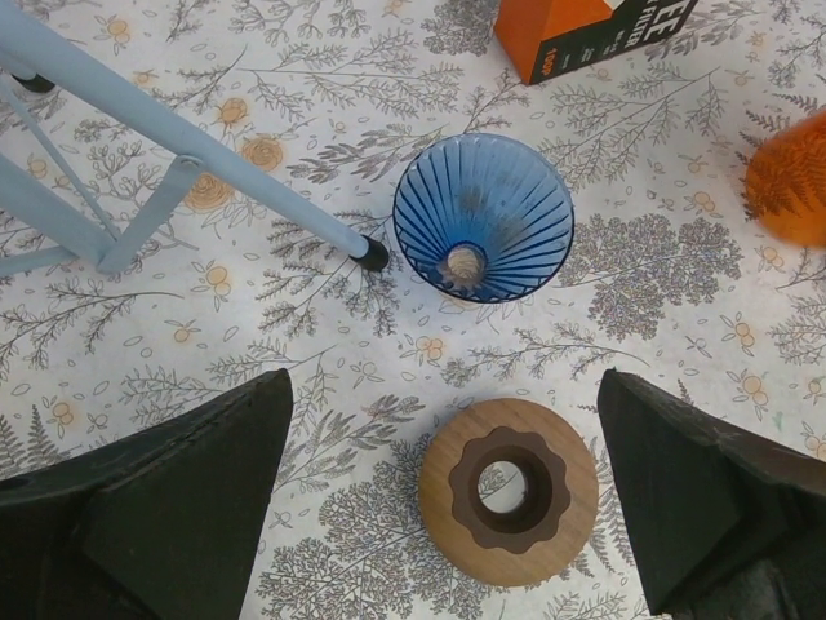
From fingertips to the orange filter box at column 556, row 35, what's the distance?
300mm

